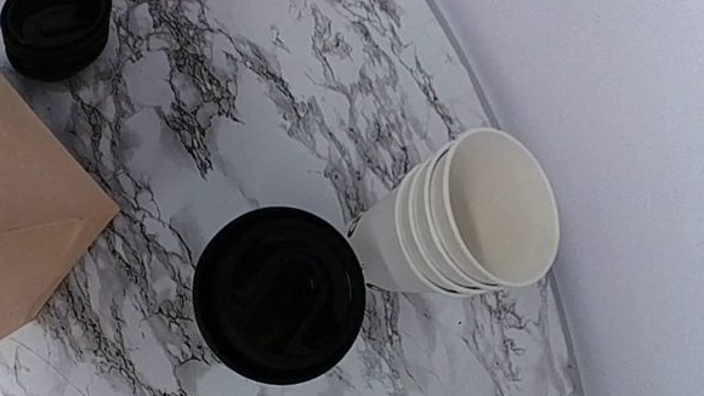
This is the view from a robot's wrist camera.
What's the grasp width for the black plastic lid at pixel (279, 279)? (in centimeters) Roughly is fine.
8 centimetres
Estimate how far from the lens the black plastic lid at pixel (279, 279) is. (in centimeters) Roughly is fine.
20 centimetres
